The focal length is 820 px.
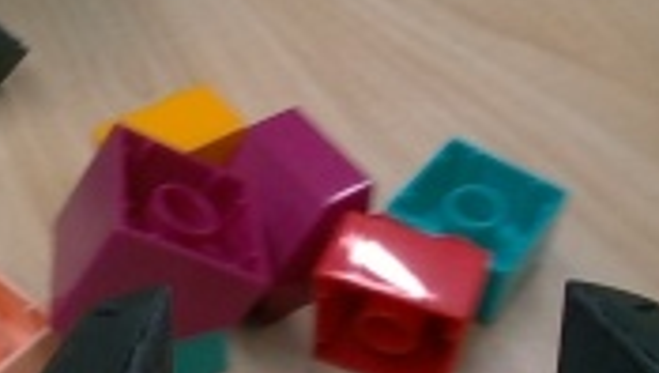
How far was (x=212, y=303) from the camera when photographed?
0.502 feet

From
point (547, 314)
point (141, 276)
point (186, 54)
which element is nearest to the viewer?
point (141, 276)

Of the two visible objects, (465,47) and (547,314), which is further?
(465,47)

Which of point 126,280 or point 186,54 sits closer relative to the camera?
point 126,280

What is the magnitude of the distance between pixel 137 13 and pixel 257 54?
4.7 cm

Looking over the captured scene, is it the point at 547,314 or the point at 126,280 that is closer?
the point at 126,280

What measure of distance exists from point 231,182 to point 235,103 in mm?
78

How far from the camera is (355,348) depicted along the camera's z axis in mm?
178

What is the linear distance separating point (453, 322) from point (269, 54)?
0.130m

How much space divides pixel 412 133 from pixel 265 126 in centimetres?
6.2

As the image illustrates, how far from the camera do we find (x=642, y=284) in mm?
204

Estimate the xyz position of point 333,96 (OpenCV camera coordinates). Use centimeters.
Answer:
(0.1, -2.6, 25.1)

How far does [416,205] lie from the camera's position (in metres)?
0.195

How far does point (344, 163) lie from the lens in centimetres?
18.4

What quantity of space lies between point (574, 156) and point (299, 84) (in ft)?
0.273

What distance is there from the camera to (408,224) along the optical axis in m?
0.187

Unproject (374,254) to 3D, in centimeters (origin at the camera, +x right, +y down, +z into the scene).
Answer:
(0.9, 1.4, 16.6)

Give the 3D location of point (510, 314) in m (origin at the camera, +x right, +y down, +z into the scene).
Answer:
(0.043, 0.031, 0.196)

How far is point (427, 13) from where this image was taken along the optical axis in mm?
283

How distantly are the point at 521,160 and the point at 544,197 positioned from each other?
4.1 cm

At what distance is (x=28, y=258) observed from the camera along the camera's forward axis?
202mm

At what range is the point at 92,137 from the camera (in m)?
0.234

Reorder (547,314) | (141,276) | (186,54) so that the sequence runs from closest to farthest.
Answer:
(141,276) < (547,314) < (186,54)
